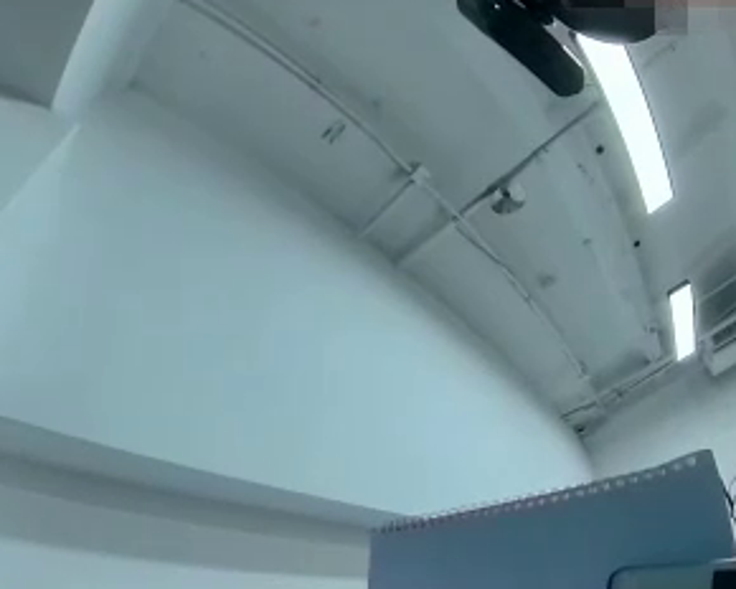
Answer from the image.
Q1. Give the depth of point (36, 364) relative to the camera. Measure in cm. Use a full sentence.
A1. Point (36, 364) appears at a camera distance of 48.4 cm.

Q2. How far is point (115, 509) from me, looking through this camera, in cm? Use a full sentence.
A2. Measured from the camera, point (115, 509) is 54.3 cm away.

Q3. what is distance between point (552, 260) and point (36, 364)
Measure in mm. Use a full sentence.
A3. The actual distance between point (552, 260) and point (36, 364) is close to 3245 mm.

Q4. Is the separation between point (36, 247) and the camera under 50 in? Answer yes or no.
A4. yes

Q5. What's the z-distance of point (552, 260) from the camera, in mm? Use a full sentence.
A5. In this image, the depth of point (552, 260) is roughly 3047 mm.

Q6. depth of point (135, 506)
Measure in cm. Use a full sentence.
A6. From the lens, point (135, 506) is about 57.8 cm away.

